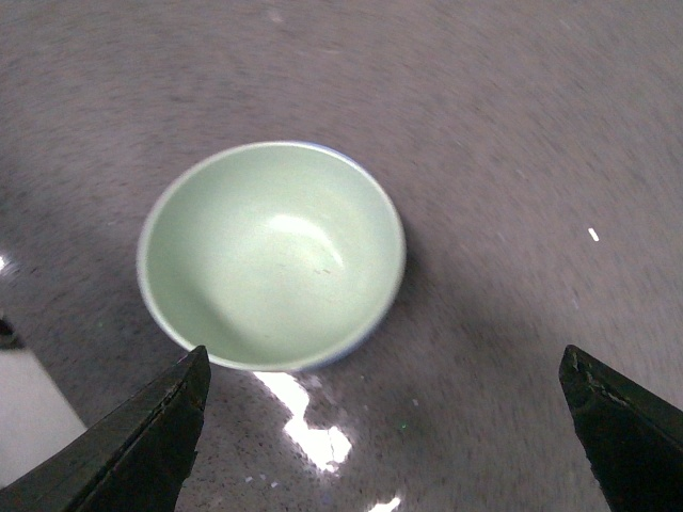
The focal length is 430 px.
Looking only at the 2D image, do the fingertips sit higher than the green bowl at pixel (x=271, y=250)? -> No.
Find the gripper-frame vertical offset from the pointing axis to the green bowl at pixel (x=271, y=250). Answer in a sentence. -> Move the gripper 2.4 inches down.
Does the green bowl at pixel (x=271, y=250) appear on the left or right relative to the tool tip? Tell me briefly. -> From what I can see, left.
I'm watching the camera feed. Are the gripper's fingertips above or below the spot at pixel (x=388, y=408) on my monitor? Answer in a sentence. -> The gripper's fingertips appear above the spot at pixel (x=388, y=408) in the photo.
